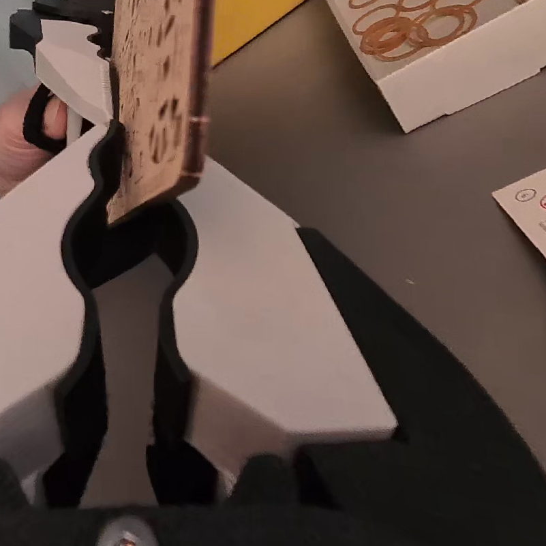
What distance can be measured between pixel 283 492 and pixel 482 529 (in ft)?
0.065

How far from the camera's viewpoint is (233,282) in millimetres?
88

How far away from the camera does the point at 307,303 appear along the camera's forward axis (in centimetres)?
8.6

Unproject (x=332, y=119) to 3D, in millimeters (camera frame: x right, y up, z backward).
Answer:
(31, 86, -310)

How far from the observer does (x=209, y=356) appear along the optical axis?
7.6cm

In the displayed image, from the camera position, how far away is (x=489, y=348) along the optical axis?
200 mm

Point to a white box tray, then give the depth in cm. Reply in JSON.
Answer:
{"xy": [474, 82], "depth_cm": 25.6}

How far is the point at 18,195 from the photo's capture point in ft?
0.311

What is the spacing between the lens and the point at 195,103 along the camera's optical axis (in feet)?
0.241

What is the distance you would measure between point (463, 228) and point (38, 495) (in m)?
0.199

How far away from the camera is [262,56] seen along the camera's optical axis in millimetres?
398

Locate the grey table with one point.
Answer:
(332, 224)

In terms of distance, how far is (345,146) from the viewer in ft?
0.956

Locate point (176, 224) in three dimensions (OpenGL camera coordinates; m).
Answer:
(-0.018, 0.009, -0.099)
